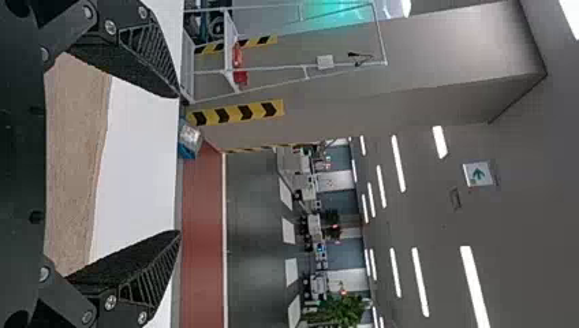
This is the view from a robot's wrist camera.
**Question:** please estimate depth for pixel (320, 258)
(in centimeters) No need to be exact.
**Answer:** 1113 cm.

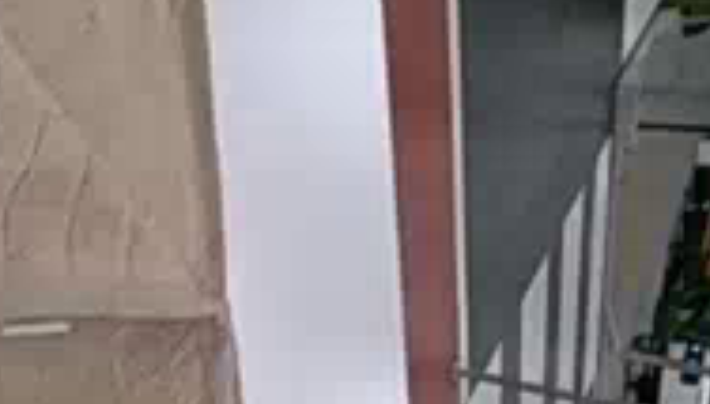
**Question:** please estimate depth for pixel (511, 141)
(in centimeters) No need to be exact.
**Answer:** 421 cm.

